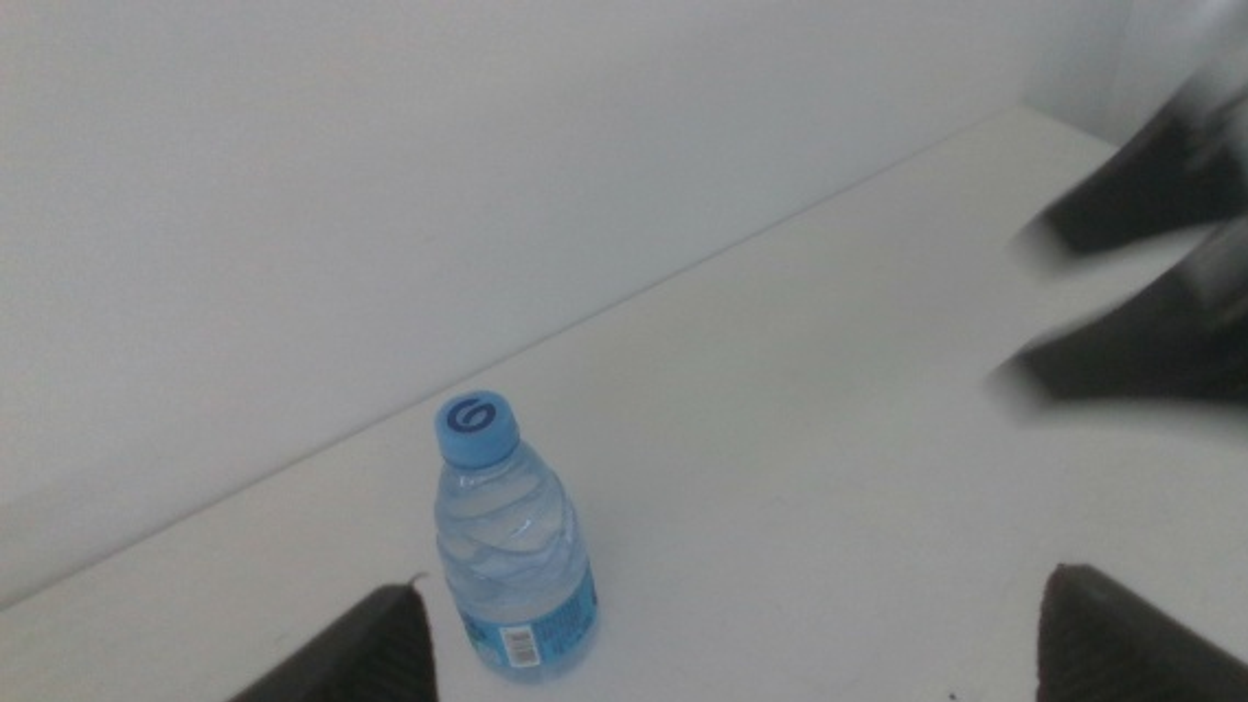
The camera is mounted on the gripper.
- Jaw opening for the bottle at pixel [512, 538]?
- 6.4 cm
